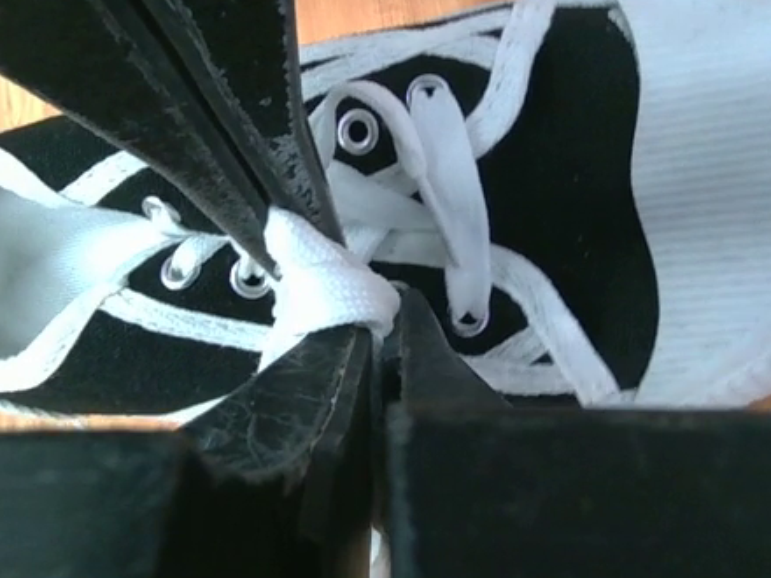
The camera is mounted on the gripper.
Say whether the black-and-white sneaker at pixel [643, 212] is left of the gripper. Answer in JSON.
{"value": false}
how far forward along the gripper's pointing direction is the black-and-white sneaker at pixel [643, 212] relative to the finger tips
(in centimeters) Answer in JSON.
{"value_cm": 0.7}
